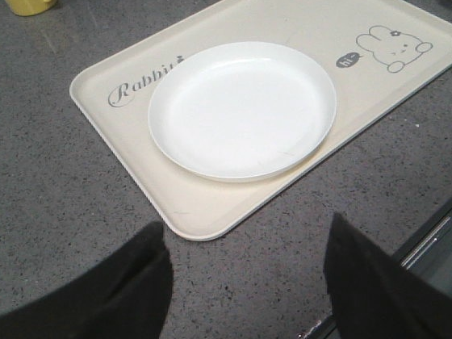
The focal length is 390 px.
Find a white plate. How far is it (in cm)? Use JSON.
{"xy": [243, 109], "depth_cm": 40.1}
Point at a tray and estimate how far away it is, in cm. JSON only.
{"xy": [378, 46], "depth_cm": 44.4}
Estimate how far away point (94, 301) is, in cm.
7.3
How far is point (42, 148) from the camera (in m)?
0.399
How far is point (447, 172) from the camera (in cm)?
34.3
